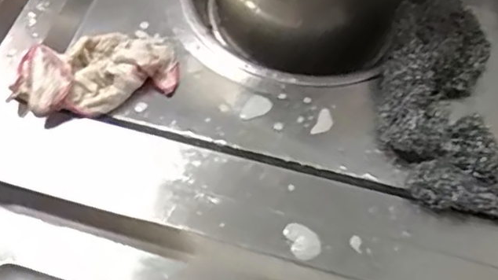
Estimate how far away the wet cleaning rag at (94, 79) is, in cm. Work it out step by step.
Edge pixels: (9, 87), (179, 66)
Real size ≈ 17.0 cm
Apparent size = √((179 - 9)² + (87 - 66)²) = 171 px
Focal length ≈ 590 px
Distance = focal length × real size / apparent size = 590 × 17.0 / 171 = 58.7 cm
